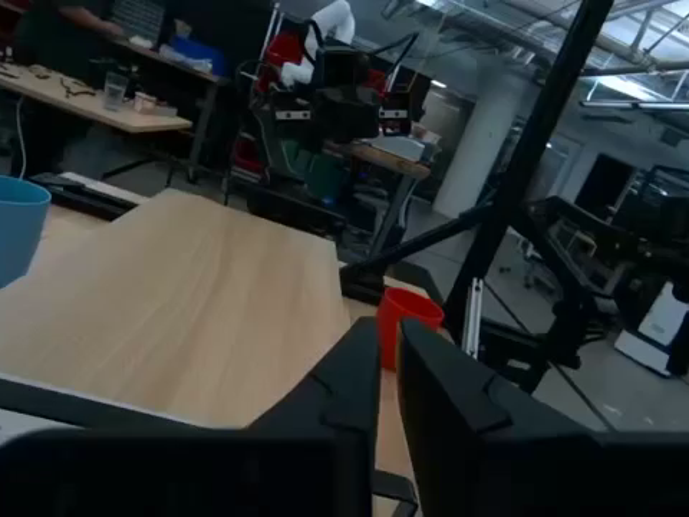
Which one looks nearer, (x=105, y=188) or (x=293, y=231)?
(x=293, y=231)

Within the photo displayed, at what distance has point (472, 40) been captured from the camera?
4381mm

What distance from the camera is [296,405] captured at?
0.214 feet

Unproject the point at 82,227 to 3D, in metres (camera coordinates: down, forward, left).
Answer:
(-0.048, 0.731, 0.410)

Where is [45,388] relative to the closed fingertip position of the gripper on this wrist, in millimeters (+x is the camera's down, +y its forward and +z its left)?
(23, 46, 112)

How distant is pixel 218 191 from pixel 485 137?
8.485 ft

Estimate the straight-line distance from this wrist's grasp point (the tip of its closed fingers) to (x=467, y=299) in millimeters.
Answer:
760

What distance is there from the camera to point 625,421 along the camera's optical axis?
315.6cm

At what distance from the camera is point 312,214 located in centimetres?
68.9

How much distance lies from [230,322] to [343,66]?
412 millimetres

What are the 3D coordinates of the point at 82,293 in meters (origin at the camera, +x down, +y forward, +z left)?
(0.021, 0.280, 0.157)

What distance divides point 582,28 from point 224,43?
11.713ft

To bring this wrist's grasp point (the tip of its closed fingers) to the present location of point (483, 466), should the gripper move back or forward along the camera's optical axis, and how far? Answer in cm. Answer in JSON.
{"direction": "back", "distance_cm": 5.1}

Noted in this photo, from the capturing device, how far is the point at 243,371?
0.880 feet

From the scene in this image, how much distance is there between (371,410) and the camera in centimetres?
6.5

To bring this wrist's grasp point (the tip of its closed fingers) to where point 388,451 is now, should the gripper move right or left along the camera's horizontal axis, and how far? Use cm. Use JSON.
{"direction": "right", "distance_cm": 3.6}

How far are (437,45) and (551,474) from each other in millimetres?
4897

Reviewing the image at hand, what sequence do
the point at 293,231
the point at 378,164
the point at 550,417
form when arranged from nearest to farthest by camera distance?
the point at 550,417 < the point at 293,231 < the point at 378,164

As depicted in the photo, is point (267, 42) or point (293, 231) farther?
point (267, 42)

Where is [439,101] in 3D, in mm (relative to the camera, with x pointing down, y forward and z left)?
(-1531, 4516, -932)

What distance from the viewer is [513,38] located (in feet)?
14.258

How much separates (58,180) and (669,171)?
16.595 ft

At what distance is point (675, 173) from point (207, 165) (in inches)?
168.28

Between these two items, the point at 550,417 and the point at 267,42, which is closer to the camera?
the point at 550,417

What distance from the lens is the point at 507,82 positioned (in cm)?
444.0

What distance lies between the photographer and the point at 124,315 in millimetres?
276

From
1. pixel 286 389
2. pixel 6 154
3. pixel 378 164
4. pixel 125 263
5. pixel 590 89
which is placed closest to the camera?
pixel 286 389
